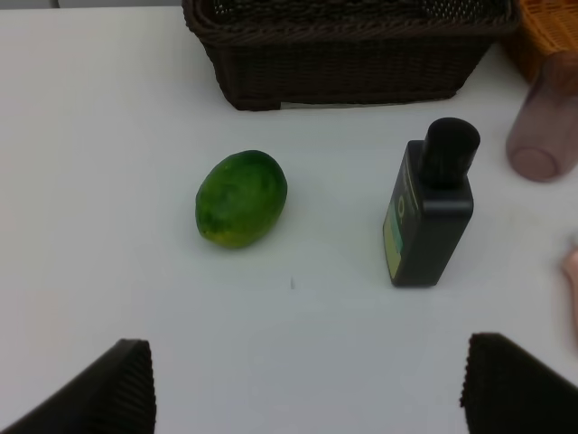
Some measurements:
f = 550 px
<question>Robot, how far are your fingertips from the green fruit in mm? No need to be exact. Number only.</question>
<answer>275</answer>
<question>Robot, how far are your fingertips from the cup in mm? No need to be exact. Number only.</question>
<answer>406</answer>
